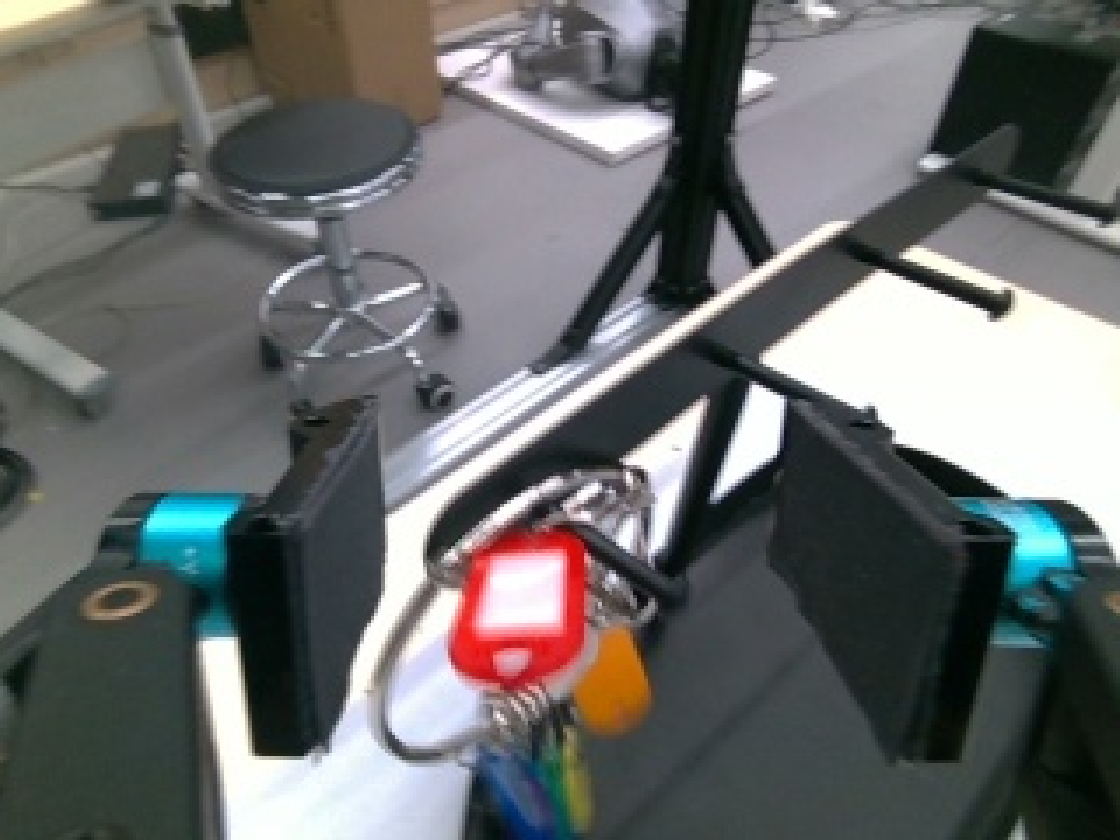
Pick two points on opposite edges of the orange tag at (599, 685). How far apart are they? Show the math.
Actual span ≈ 2.2 cm
Opposite edges: (575, 694), (642, 672)
Span in the image = sqrt((642 - 575)^2 + (694 - 672)^2) = 71 px
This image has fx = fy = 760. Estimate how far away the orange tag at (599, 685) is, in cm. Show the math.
Depth = focal length * actual span / span in the image = 760 * 2.2 / 71 = 23.5 cm
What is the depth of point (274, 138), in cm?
115.7
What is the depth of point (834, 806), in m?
0.285
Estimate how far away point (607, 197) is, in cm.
189.1
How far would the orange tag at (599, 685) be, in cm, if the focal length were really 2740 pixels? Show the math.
Depth = focal length * actual span / span in the image = 2740 * 2.2 / 71 = 84.9 cm
